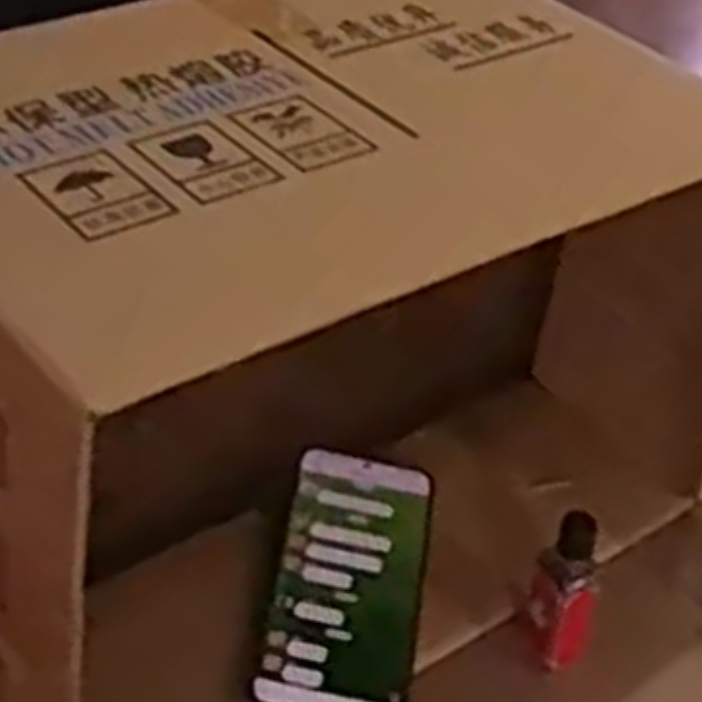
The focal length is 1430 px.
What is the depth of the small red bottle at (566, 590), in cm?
69.9
